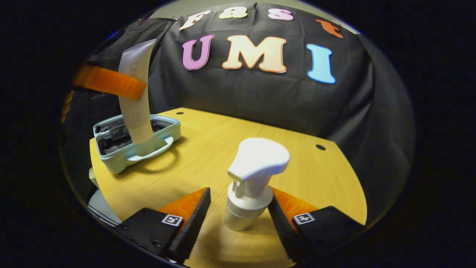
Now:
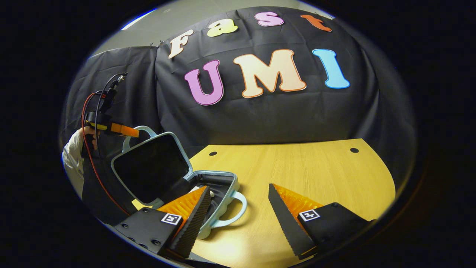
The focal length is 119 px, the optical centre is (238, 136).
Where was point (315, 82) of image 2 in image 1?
[297, 69]
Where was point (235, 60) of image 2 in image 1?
[229, 37]
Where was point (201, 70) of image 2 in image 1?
[197, 41]
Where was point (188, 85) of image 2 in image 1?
[183, 52]
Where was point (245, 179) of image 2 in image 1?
[191, 135]
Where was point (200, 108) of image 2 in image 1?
[184, 72]
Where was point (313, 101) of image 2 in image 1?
[288, 86]
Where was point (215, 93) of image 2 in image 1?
[200, 60]
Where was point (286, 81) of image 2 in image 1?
[267, 62]
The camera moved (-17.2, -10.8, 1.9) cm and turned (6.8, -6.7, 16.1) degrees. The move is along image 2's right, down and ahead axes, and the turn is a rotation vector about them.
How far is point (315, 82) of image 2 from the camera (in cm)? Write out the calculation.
In image 1: (297, 69)
Lens distortion: too large to triangulate
Depth ≈ 51.4 cm
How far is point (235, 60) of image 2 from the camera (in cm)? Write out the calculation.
In image 1: (229, 37)
Lens distortion: too large to triangulate
Depth ≈ 60.1 cm
